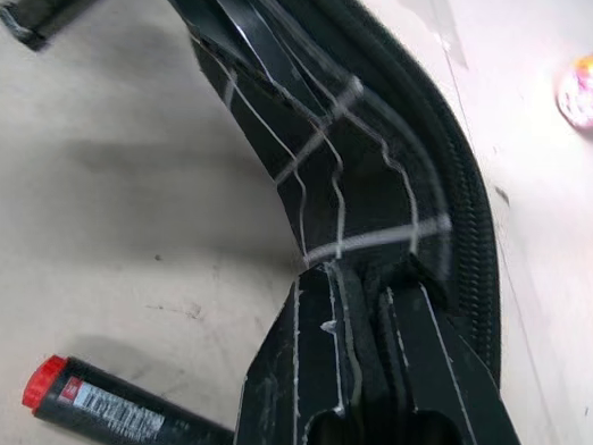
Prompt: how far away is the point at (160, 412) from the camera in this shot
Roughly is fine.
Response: About 137 mm.

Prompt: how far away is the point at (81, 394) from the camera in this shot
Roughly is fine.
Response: About 129 mm.

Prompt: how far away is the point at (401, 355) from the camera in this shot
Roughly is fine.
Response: About 63 mm.

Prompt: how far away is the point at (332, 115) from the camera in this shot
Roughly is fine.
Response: About 109 mm.

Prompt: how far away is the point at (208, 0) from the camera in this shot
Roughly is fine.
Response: About 110 mm.

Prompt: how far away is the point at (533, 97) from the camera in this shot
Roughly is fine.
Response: About 361 mm.

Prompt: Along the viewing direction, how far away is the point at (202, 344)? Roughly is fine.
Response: Looks like 161 mm.

